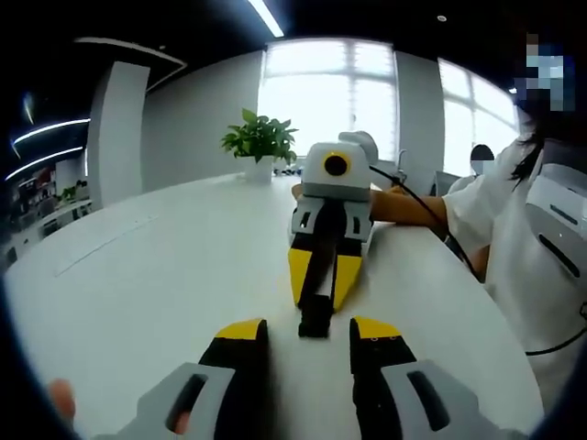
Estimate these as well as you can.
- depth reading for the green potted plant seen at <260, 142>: 80.4 cm.
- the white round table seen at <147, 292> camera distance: 13.7 cm.
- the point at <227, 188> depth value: 71.7 cm.
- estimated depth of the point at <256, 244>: 25.3 cm.
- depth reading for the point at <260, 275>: 18.7 cm.
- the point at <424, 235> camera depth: 29.6 cm.
